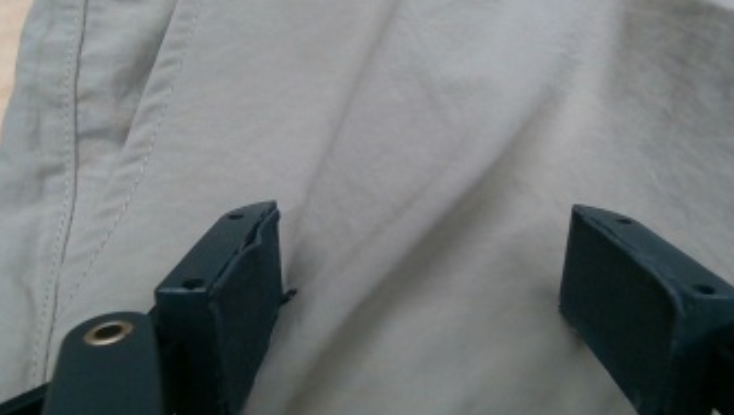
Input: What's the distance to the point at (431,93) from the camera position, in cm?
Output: The point at (431,93) sits 12.6 cm from the camera.
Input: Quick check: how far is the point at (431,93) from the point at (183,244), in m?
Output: The distance from the point at (431,93) to the point at (183,244) is 0.072 m.
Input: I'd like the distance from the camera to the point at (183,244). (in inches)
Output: Looking through the camera, the point at (183,244) is about 3.9 in away.
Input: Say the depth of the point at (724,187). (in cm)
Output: The camera is separated from the point at (724,187) by 10.8 cm.
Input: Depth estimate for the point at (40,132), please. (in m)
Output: The point at (40,132) has a depth from the camera of 0.123 m.
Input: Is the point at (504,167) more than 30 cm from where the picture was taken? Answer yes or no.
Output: No.
